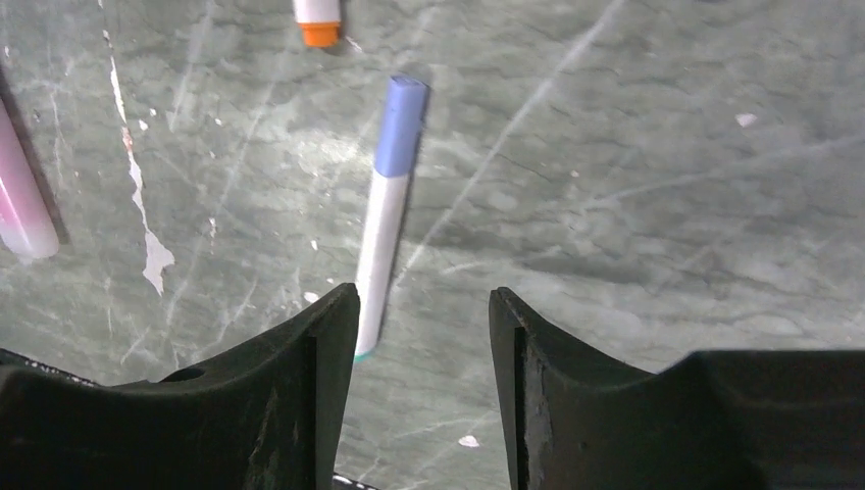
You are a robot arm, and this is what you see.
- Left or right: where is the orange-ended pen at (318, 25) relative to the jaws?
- Going by the photo, left.
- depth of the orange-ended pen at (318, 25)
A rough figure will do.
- The camera is 0.13 m from the orange-ended pen at (318, 25).
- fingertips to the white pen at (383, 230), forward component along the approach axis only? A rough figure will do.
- Approximately 0.03 m.
